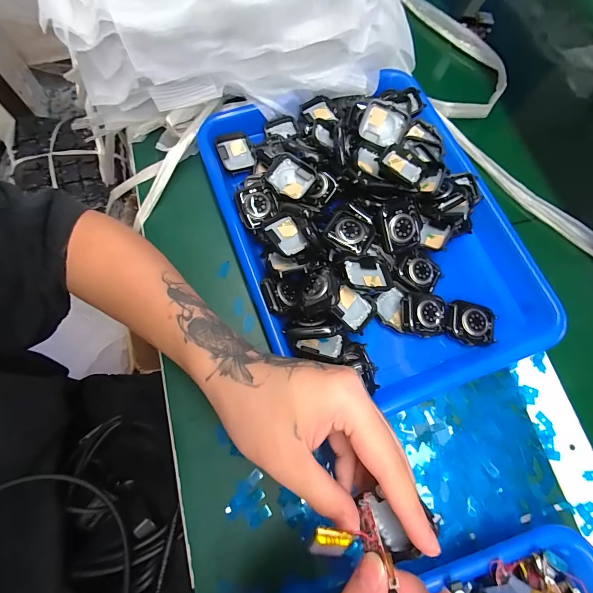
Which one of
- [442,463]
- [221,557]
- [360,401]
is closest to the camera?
[360,401]

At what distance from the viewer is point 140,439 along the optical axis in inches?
14.87

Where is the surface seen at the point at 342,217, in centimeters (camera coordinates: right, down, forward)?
(4.2, -7.1, 30.2)

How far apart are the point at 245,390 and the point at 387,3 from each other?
396 mm

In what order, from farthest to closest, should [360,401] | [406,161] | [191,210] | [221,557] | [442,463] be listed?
[191,210], [406,161], [442,463], [221,557], [360,401]

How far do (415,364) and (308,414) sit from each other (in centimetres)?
16.1

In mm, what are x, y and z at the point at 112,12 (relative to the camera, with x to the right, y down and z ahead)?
(-145, -224, 265)

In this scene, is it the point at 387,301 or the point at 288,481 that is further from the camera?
the point at 387,301

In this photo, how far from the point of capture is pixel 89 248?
266 mm

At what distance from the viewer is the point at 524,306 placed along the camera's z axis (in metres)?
0.315

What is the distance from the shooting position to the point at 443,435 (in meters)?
0.286

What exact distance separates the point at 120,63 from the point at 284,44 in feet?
0.495

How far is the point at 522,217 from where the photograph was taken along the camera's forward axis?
35.9 cm

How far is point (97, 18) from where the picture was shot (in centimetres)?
26.3

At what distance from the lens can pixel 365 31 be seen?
0.327 m

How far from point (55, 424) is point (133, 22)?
351mm

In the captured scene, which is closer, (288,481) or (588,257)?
(288,481)

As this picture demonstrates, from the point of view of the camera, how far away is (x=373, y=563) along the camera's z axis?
0.169m

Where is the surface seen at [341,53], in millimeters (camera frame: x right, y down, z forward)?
(46, -245, 339)

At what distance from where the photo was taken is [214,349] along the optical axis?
0.209 m

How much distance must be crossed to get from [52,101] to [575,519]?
1.785 metres

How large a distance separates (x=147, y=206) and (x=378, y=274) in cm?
23.8
